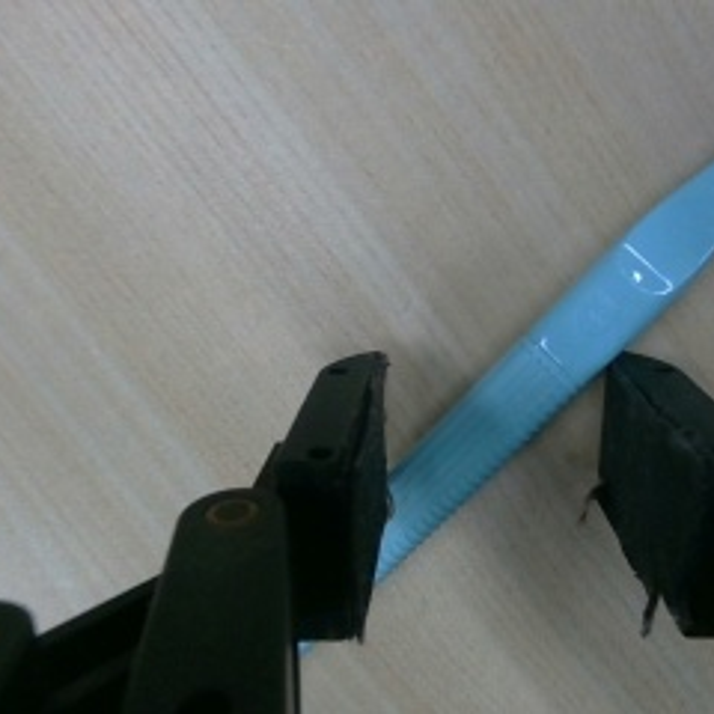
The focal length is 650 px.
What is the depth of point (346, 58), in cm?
10.1
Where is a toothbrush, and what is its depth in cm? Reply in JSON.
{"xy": [641, 275], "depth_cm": 10.1}
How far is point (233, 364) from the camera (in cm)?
11.5
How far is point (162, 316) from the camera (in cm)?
11.5
